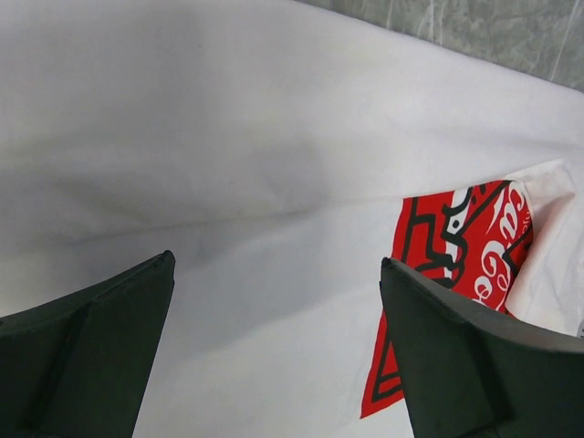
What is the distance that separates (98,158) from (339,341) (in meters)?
0.185

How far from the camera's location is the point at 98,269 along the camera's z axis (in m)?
0.146

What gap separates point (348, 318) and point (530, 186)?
21.7cm

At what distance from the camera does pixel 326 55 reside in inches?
6.85

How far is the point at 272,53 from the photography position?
159mm

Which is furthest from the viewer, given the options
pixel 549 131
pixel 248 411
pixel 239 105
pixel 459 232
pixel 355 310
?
pixel 549 131

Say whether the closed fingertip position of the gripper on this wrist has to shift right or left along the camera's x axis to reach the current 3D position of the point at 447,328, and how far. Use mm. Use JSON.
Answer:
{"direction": "right", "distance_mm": 44}

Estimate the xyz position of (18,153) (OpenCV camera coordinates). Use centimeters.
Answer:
(-9.3, -2.3, 12.1)

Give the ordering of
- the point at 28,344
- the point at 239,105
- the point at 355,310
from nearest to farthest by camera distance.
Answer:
the point at 28,344, the point at 239,105, the point at 355,310

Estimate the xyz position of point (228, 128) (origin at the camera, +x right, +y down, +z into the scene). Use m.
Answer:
(-0.028, -0.041, 0.158)

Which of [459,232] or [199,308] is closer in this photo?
[199,308]

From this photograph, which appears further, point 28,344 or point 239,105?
point 239,105

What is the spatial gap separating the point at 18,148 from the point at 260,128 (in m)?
0.093

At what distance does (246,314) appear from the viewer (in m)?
0.193

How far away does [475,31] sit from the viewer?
0.746ft

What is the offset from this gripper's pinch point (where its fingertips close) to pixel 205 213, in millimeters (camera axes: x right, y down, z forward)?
(-33, -21, 15)

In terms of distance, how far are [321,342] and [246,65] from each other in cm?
17.1

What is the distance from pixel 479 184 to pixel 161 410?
266 millimetres

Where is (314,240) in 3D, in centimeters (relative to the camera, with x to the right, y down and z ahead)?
(1.3, 1.1, 20.4)

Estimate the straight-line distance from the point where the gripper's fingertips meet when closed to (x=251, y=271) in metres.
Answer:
0.041

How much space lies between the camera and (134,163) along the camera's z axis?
14.2 centimetres

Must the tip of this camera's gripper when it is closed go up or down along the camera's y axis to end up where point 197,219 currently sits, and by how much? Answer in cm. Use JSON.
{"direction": "up", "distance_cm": 1.9}

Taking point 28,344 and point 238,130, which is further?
point 238,130

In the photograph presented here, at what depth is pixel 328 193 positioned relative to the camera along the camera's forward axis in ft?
0.656

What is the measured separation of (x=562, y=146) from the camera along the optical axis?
1.101ft

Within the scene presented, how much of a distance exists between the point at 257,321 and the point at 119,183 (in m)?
0.104

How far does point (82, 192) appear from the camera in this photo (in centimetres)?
13.5
